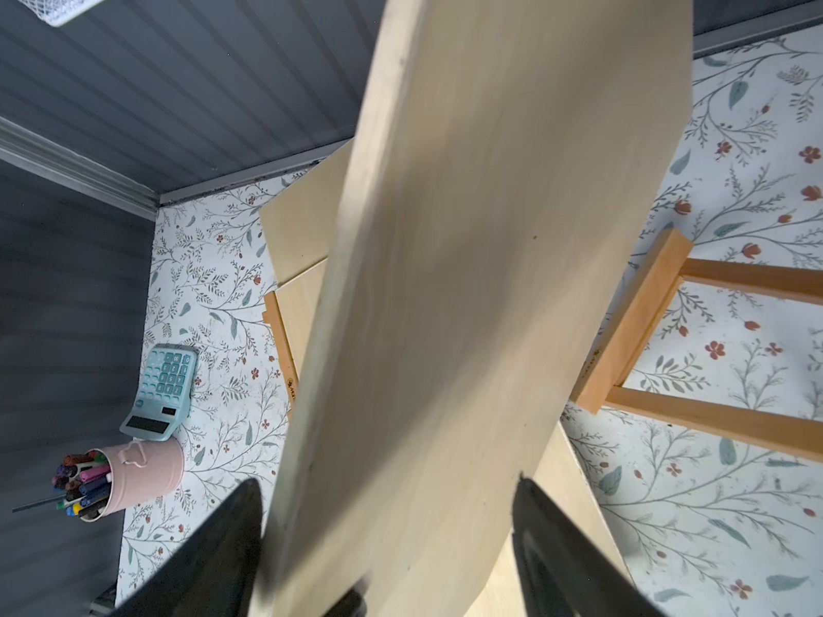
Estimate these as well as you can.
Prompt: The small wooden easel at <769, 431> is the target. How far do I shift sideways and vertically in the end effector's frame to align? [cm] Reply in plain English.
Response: Shift 23.3 cm to the right and 7.4 cm down.

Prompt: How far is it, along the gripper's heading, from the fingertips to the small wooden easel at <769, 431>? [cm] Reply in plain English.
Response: Approx. 9.8 cm.

